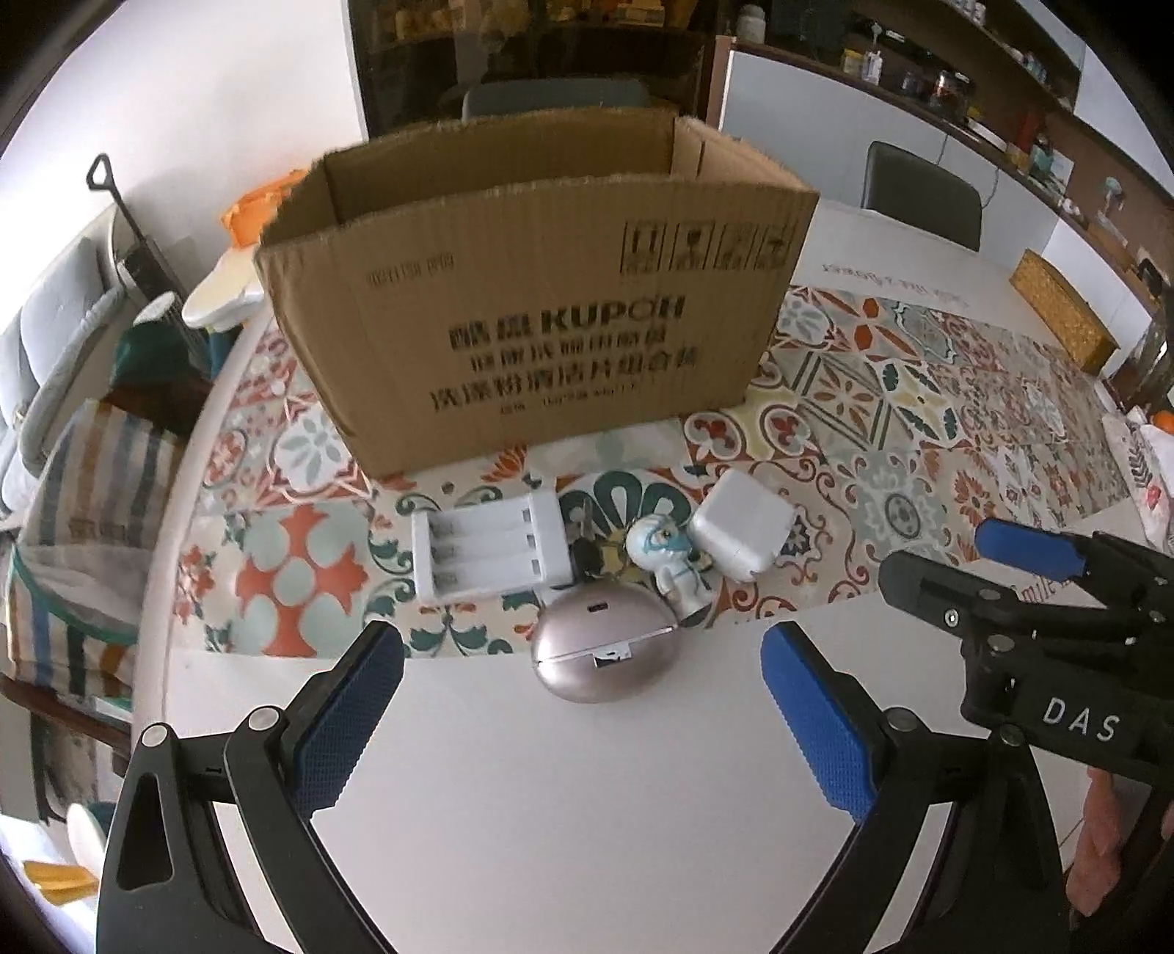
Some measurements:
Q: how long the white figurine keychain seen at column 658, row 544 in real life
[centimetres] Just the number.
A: 5.2
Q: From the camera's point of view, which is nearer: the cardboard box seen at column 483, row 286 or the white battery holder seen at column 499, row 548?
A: cardboard box
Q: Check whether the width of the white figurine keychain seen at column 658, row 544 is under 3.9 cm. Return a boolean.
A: True
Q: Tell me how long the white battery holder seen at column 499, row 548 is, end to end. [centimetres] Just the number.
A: 7.4
